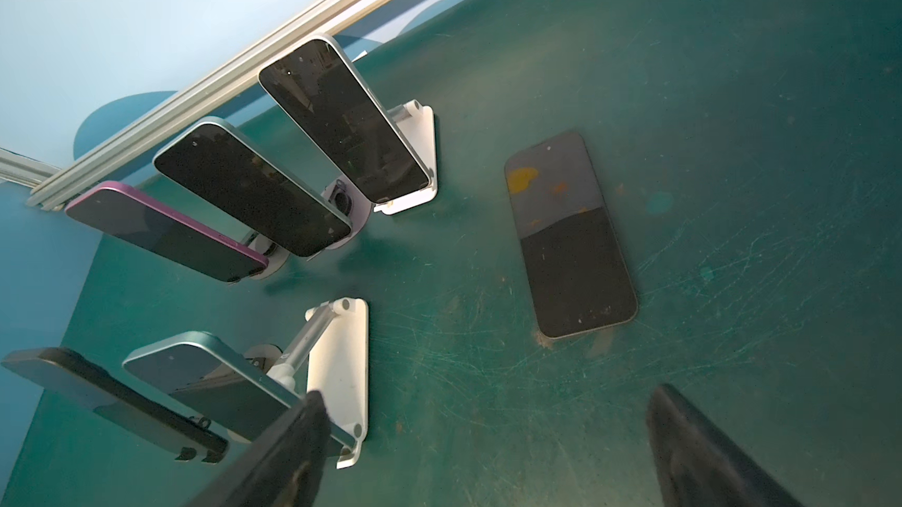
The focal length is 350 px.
forward distance from the gripper tips along the gripper's pointing direction to the phone near (571, 236) = 6.5 inches
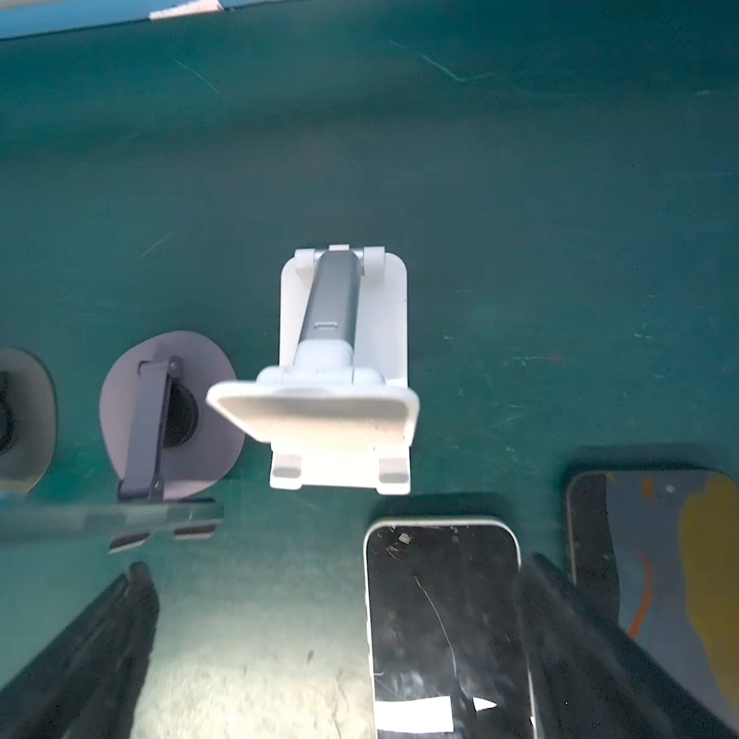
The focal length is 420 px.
forward distance from the gripper tips along the gripper's pointing direction to the white-rimmed phone near (443, 621) = 2.4 inches
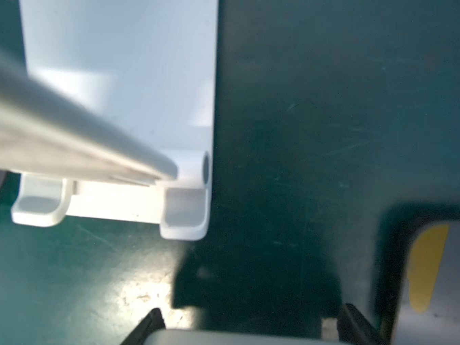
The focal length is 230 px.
forward distance from the gripper tips along the gripper's pointing direction to the empty white phone stand near (129, 106) = 1.1 inches
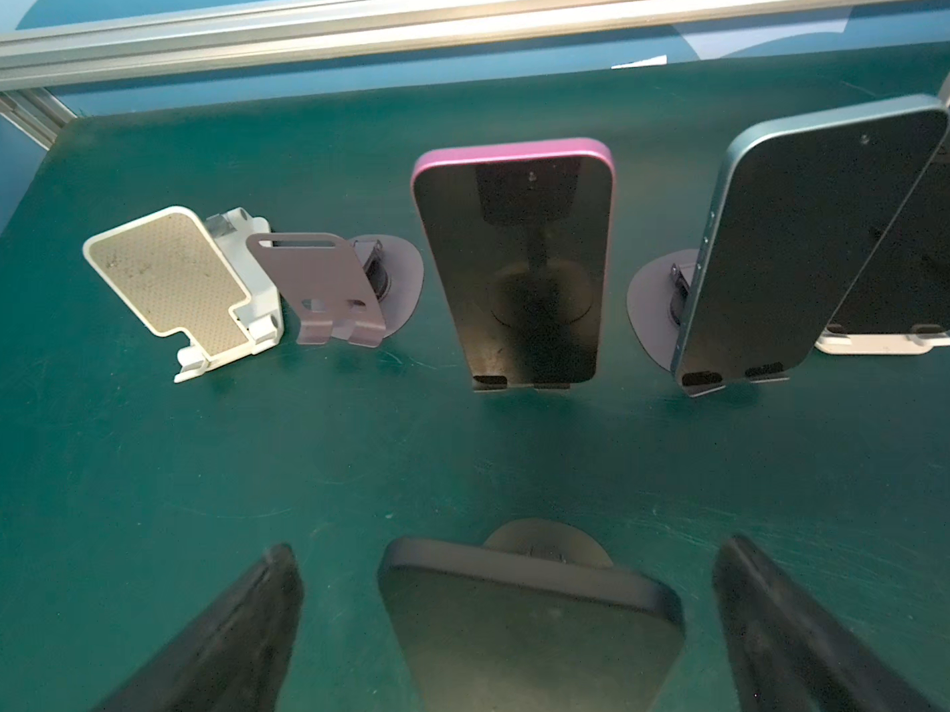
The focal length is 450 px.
forward distance from the gripper tips along the gripper's pointing direction to the teal phone near (805, 252) = 4.3 inches
